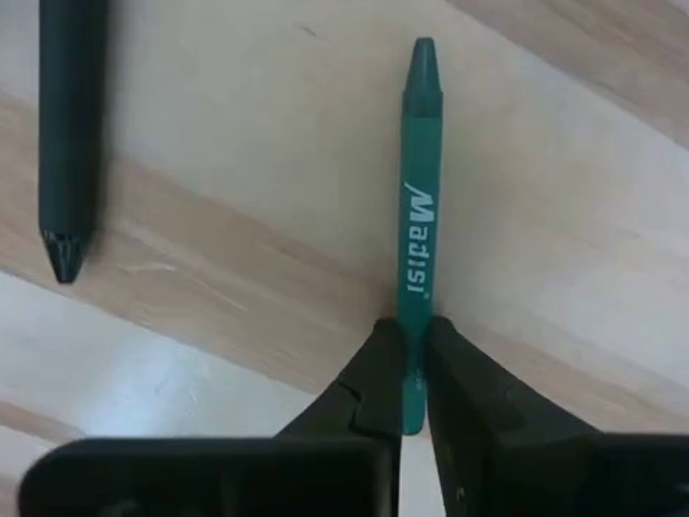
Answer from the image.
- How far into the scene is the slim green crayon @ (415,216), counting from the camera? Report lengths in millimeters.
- About 89 mm.
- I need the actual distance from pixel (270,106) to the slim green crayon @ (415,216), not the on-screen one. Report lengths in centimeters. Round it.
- They're about 3 cm apart.
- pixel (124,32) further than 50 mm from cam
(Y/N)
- Y
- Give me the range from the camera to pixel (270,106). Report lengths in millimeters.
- It's about 86 mm away.
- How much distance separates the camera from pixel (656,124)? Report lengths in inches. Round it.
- 3 in.
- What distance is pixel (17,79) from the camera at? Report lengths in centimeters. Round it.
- 8 cm.
